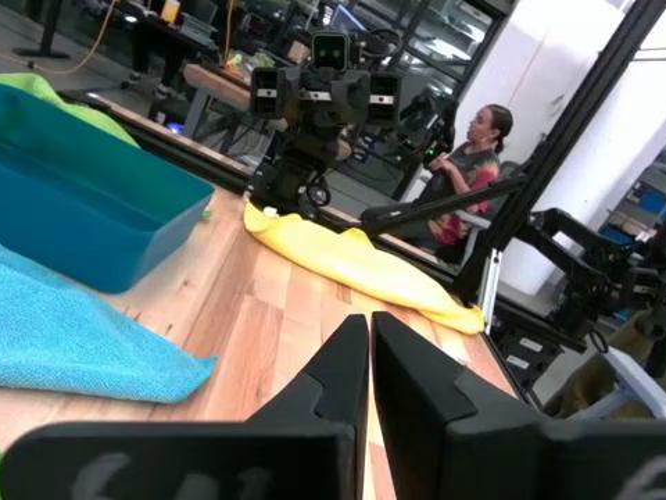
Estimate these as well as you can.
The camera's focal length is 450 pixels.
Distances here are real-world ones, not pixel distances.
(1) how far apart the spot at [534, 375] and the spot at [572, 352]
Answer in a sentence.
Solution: The estimated distance from the spot at [572, 352] to the spot at [534, 375] is 0.110 metres.
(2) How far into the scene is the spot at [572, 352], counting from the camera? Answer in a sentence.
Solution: The camera is separated from the spot at [572, 352] by 0.919 metres.
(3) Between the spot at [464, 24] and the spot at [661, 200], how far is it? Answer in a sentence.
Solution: Measured point to point, the spot at [661, 200] and the spot at [464, 24] are 2.232 metres apart.
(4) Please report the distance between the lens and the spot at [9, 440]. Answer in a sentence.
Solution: In this image, the depth of the spot at [9, 440] is roughly 0.223 metres.
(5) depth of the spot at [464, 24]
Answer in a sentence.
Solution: Looking through the camera, the spot at [464, 24] is about 4.059 metres away.
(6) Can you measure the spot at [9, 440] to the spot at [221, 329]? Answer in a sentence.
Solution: Going straight from the spot at [9, 440] to the spot at [221, 329] covers 0.182 metres.
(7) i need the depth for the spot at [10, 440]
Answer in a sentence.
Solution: Along the camera's viewing axis, the spot at [10, 440] is 0.224 metres out.
